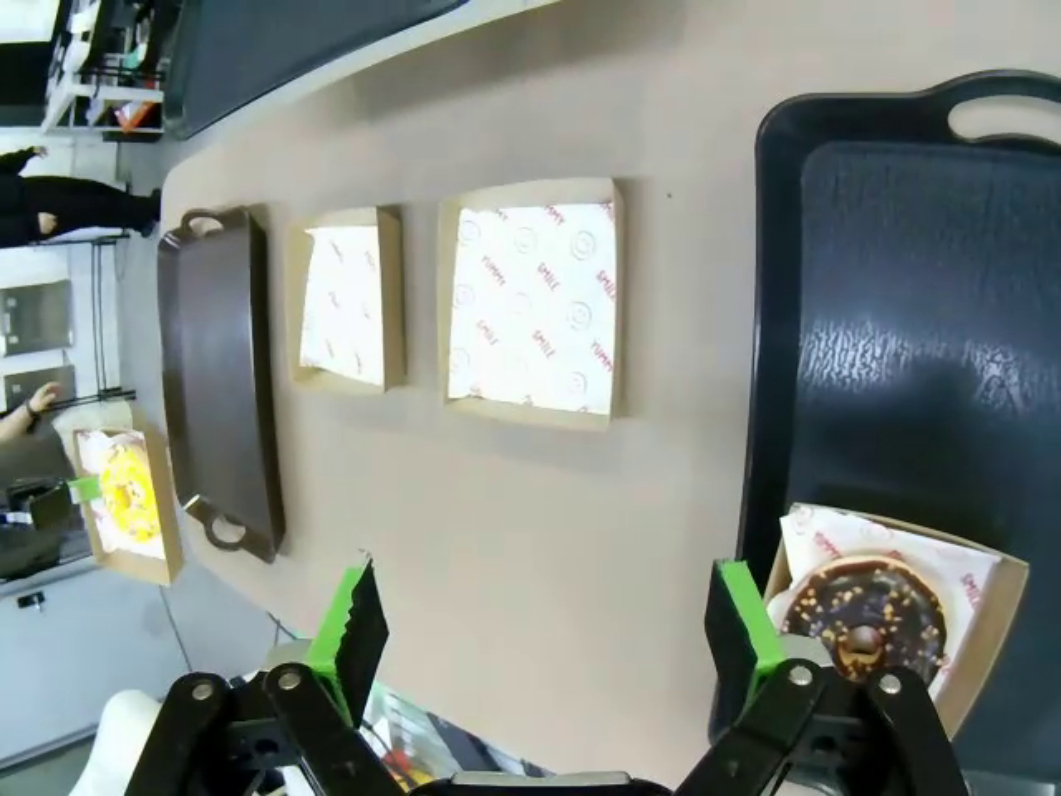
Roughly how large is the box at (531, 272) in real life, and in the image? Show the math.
Real size ≈ 15.8 cm
Opposite edges: (531, 183), (531, 422)
Size in the image = 422 - 183 = 239 px
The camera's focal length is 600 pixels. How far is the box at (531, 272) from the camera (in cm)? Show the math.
Depth = focal length · real size / size in the image = 600 · 15.8 / 239 = 39.7 cm
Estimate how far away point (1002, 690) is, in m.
0.242
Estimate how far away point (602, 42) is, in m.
0.331
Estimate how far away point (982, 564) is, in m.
0.227
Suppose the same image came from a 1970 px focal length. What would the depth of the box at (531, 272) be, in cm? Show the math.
Depth = focal length · real size / size in the image = 1970 · 15.8 / 239 = 130.2 cm
